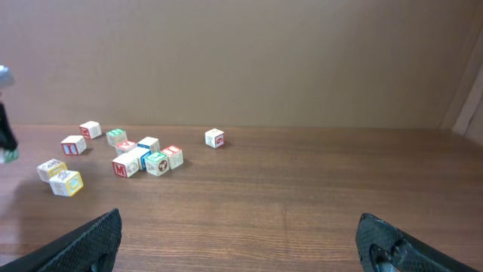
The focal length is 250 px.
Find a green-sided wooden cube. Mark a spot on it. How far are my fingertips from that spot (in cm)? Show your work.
Where the fingertips would meet: at (238, 225), depth ≈ 9.5 cm
Green-sided wooden cube: at (156, 159), depth ≈ 42.9 cm
Forward = object depth - fingertip depth = 42.9 - 9.5 = 33.4 cm
Right of the fingertips ≈ -14.5 cm
Down from the fingertips ≈ 0.8 cm
Total distance = √(forward² + right² + down²) = √(33.4² + (-14.5)² + 0.8²) = 36.4 cm
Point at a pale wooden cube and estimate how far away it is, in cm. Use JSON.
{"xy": [66, 182], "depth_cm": 37.4}
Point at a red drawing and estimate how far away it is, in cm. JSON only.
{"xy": [119, 168], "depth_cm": 42.8}
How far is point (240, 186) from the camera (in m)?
0.411
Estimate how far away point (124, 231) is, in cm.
32.3
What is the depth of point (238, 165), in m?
0.469
